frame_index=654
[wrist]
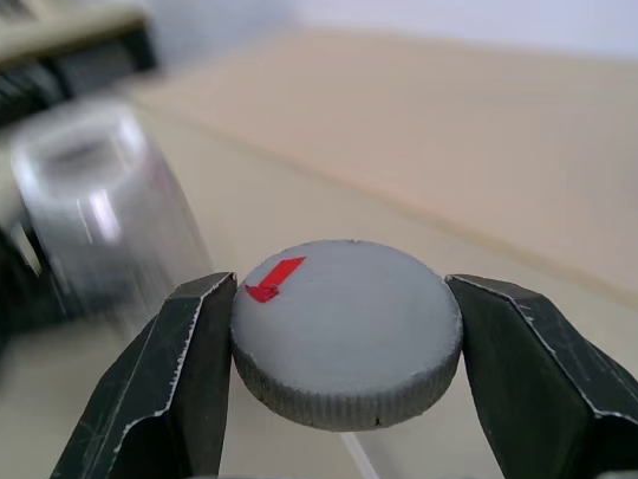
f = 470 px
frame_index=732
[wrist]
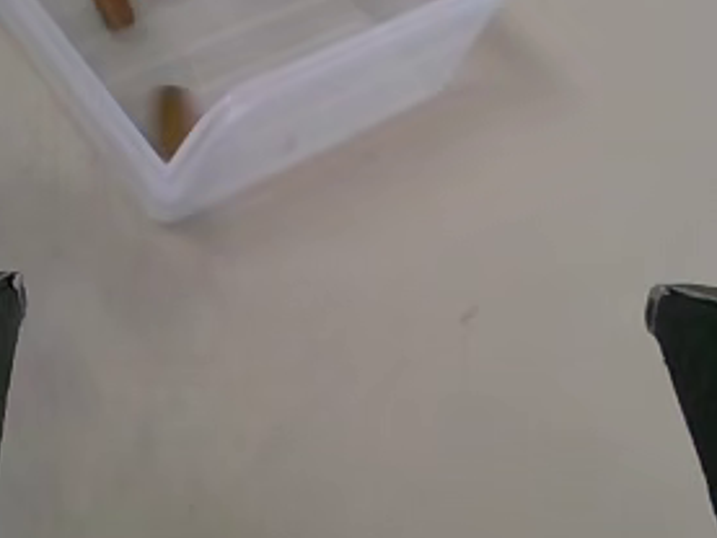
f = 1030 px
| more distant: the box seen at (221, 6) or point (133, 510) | box seen at (221, 6) |
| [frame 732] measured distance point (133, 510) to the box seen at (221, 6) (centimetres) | 14.3 |
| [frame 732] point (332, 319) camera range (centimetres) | 22.3 |
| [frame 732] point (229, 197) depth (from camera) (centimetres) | 23.5 |
